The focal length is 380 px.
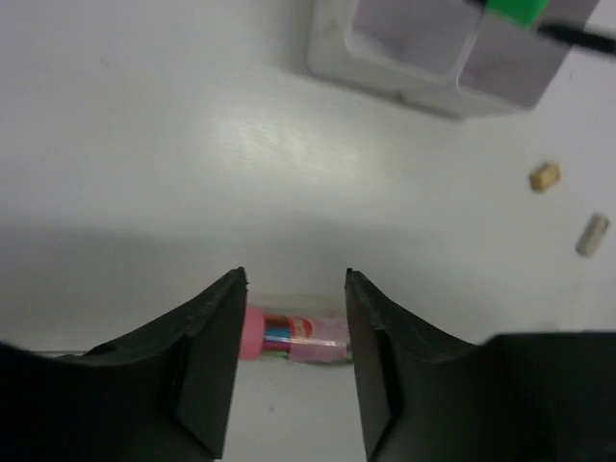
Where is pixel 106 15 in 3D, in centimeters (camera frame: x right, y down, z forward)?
(-13.7, -14.4, 25.0)

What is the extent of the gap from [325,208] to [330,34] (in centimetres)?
14.2

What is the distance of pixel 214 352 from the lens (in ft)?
0.331

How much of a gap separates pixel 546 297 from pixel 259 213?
1.327ft

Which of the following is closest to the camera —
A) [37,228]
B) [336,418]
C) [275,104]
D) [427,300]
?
[37,228]

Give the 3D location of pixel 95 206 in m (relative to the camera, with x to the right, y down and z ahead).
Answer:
(-0.153, -0.018, 0.265)

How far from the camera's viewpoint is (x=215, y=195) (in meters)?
0.297

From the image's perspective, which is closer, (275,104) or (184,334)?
(184,334)

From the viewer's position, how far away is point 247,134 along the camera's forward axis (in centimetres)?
30.0

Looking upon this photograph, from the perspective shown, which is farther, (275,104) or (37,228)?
(275,104)

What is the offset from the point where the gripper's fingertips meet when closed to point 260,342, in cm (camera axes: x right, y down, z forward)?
(-3.3, 6.8, 14.3)

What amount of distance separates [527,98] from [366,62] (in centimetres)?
15.4

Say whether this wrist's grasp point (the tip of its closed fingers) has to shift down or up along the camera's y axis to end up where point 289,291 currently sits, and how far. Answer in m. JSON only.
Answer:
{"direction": "down", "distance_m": 0.035}

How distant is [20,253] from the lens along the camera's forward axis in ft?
0.824

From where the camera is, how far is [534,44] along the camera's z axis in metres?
0.298

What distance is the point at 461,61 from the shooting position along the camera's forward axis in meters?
0.271

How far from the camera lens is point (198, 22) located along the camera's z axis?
10.73 inches

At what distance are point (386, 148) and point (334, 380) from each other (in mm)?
230

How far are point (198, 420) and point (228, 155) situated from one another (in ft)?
0.776

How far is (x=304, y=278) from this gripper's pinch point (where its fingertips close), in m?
0.193

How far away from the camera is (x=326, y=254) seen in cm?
34.6

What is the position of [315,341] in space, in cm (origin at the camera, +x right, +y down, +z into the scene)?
(0.3, 9.1, 31.1)

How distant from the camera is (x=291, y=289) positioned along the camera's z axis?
33.7cm

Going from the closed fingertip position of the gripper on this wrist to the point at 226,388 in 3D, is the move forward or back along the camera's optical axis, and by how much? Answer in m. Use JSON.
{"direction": "back", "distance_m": 0.033}

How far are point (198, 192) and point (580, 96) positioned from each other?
1.519 feet

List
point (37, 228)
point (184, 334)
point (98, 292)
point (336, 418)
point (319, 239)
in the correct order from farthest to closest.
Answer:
point (336, 418)
point (319, 239)
point (98, 292)
point (37, 228)
point (184, 334)

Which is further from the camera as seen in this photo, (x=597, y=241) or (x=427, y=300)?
(x=597, y=241)
